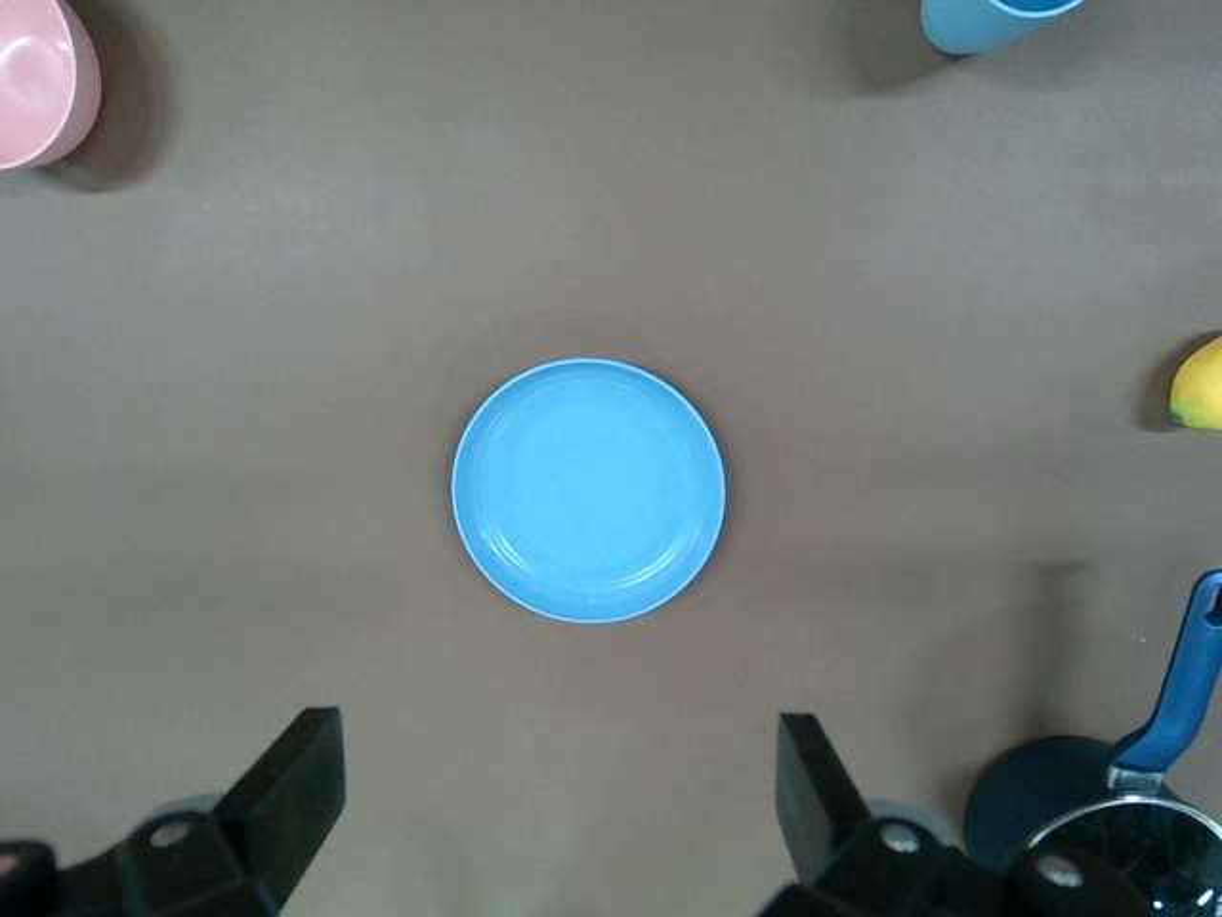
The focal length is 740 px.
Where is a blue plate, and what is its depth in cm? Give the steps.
Position in the image: (589, 491)
Edge pixels: (451, 491), (726, 491)
Size in the image = 726 - 451 = 275 px
Real size ≈ 20.2 cm
Depth = focal length × real size / size in the image = 740 × 20.2 / 275 = 54.4 cm
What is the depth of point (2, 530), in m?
0.59
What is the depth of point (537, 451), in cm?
55.1
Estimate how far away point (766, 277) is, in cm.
52.3
